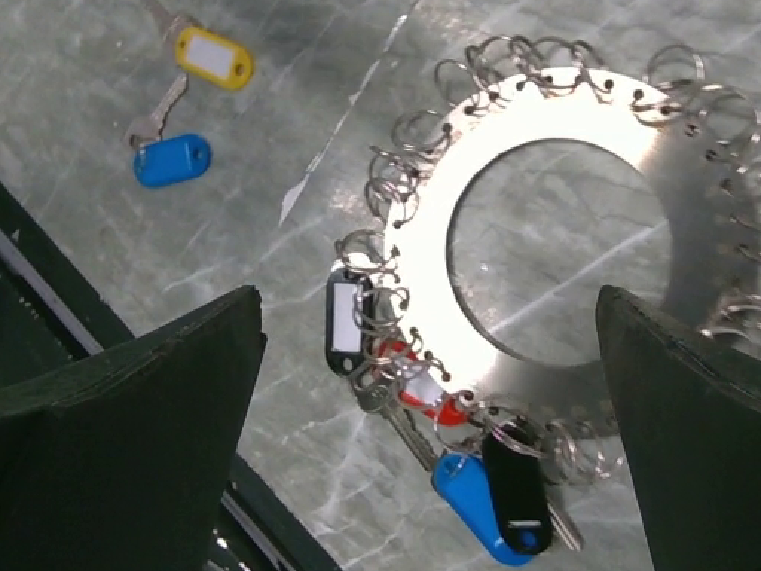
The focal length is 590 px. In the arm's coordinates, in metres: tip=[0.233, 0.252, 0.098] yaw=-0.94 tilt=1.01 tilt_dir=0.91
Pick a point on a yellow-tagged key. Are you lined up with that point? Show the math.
Yellow-tagged key: pixel (211, 55)
Where the gripper would land if it went straight down: (523, 290)
Offset right in the picture ≈ -0.156 m
Offset up in the picture ≈ 0.113 m
Picture right, in the arm's axes = (cos(yaw), sin(yaw)) = (cos(-0.94), sin(-0.94)) = (0.590, -0.808)
Picture up, in the arm's axes = (-sin(yaw), cos(yaw)) = (0.808, 0.590)
Move = offset right * picture right + offset up * picture up = -0.156 * (0.590, -0.808) + 0.113 * (0.808, 0.590) = (-0.001, 0.193) m
Goal = tip + move = (0.233, 0.252) + (-0.001, 0.193) = (0.232, 0.445) m
Length of the move = sqrt((-0.001)^2 + 0.193^2) = 0.193 m
Lined up (within 0.02 m)? 0.193 >= 0.02, so no
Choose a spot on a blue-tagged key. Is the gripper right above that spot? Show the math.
Blue-tagged key: pixel (171, 161)
Where the gripper would land if it went straight down: (523, 290)
Offset right in the picture ≈ -0.180 m
Offset up in the picture ≈ 0.062 m
Picture right, in the arm's axes = (cos(yaw), sin(yaw)) = (cos(-0.94), sin(-0.94)) = (0.590, -0.808)
Picture up, in the arm's axes = (-sin(yaw), cos(yaw)) = (0.808, 0.590)
Move = offset right * picture right + offset up * picture up = -0.180 * (0.590, -0.808) + 0.062 * (0.808, 0.590) = (-0.056, 0.182) m
Goal = tip + move = (0.233, 0.252) + (-0.056, 0.182) = (0.177, 0.434) m
Length of the move = sqrt((-0.056)^2 + 0.182^2) = 0.190 m
Lined up (within 0.02 m)? 0.190 >= 0.02, so no
